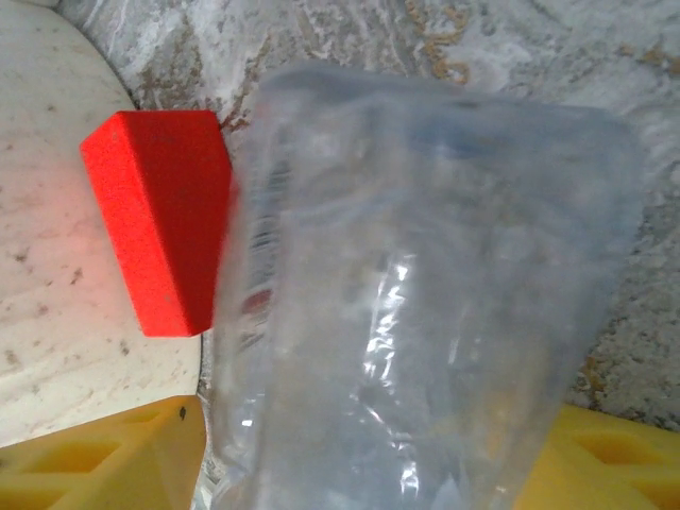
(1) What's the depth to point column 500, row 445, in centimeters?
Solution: 7.4
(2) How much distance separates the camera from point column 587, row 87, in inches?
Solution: 2.6
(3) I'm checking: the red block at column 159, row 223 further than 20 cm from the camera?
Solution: no
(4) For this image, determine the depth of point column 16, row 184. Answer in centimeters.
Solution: 10.9
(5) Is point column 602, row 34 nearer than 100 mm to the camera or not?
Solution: yes
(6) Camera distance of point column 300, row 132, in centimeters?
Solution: 8.8
